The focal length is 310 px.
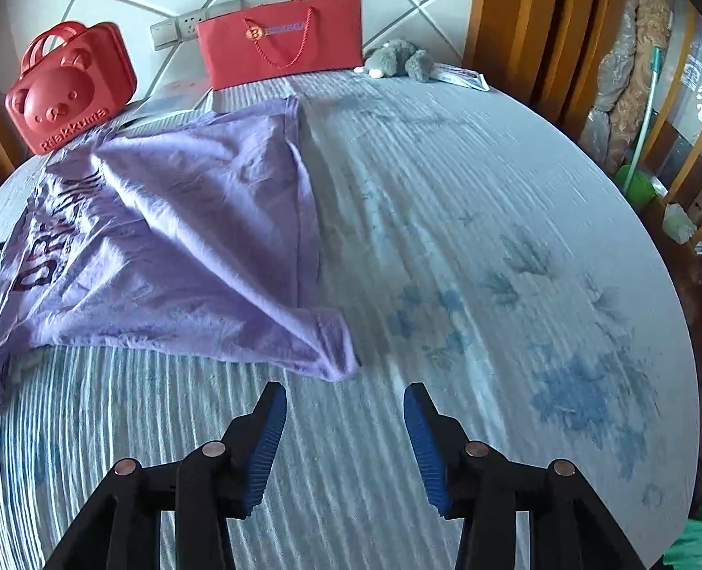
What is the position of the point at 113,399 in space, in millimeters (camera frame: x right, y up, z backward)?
(-156, -72, -149)

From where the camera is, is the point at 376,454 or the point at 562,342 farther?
the point at 562,342

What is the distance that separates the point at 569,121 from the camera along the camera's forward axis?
745mm

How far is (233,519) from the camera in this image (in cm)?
11.7

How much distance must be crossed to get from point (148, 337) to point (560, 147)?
542mm

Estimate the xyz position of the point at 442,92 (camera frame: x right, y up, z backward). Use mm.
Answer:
(150, 318, -421)

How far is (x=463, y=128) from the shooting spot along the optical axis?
342 millimetres

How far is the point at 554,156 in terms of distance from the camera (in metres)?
0.33

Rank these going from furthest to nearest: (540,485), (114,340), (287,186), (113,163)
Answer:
(113,163) > (287,186) > (114,340) > (540,485)

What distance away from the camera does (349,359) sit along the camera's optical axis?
0.17 metres

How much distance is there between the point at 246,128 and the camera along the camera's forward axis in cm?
31.2

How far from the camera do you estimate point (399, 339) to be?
179 mm

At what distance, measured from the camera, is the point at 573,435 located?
5.55 inches

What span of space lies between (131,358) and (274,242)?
0.434ft

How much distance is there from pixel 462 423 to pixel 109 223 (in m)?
0.32

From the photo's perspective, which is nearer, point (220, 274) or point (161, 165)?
point (220, 274)

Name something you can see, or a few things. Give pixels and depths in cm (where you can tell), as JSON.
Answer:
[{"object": "red bear-face bag", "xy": [68, 93]}, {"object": "red paper gift bag", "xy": [285, 38]}, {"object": "shirt", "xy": [183, 250], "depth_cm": 20.1}, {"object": "grey plush toy", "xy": [395, 58], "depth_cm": 42.2}]

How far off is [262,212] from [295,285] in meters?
0.08
